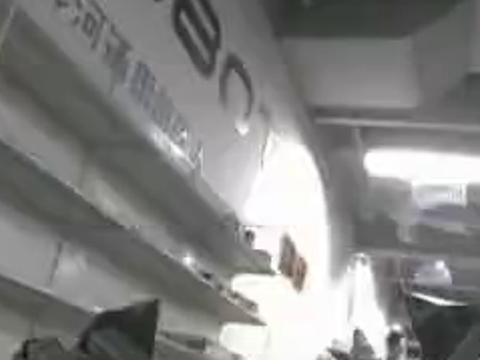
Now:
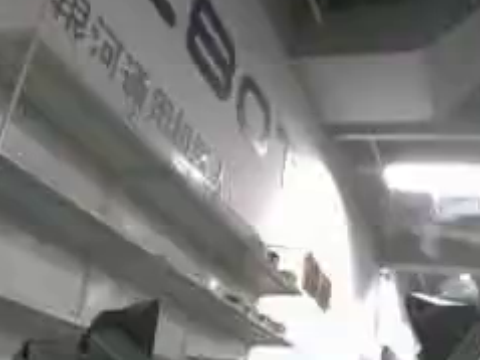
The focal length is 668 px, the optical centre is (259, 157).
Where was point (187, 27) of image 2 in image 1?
[173, 2]
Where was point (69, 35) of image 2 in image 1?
[51, 3]
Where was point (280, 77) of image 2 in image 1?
[265, 57]
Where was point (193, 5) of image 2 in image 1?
out of view
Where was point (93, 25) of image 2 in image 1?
out of view
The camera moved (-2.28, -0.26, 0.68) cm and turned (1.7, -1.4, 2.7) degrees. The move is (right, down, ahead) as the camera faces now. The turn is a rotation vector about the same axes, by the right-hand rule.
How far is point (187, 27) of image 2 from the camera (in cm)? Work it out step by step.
In image 1: (173, 2)
Lens distortion: small
With the camera's turn undone = (173, 2) rotated by (-1.7, 1.4, -2.7) degrees = (183, 27)
Disparity in x = 183 − 187 = -4 px, too small to triangulate
Depth ≈ 339.4 cm
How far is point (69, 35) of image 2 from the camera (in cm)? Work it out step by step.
In image 1: (51, 3)
Lens distortion: small
With the camera's turn undone = (51, 3) rotated by (-1.7, 1.4, -2.7) degrees = (64, 34)
Disparity in x = 64 − 69 = -5 px, too small to triangulate
Depth ≈ 242.8 cm
